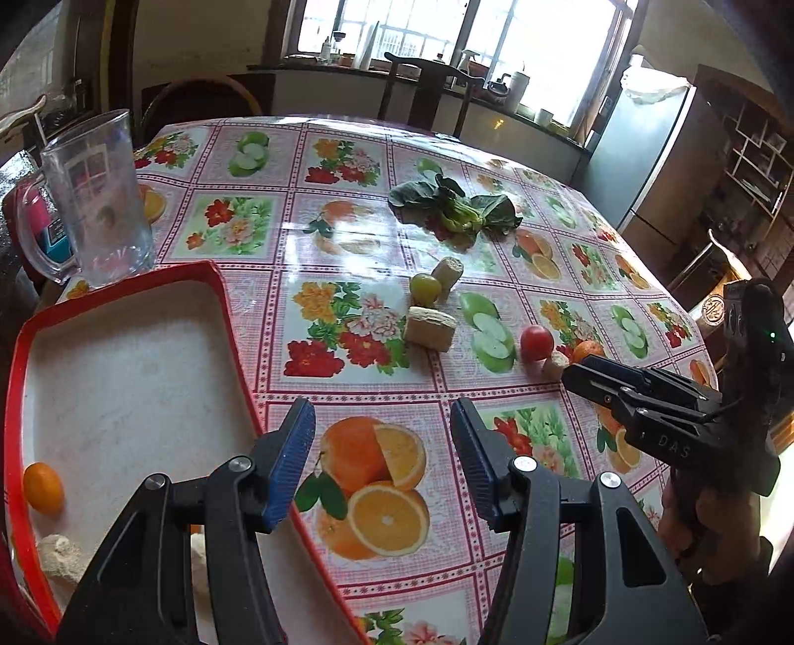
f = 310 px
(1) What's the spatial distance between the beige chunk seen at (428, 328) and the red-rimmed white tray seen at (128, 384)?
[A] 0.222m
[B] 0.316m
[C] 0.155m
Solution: A
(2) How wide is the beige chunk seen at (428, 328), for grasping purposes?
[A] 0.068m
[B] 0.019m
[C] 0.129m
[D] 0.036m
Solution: D
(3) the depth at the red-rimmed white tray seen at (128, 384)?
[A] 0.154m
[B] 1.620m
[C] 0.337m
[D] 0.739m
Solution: A
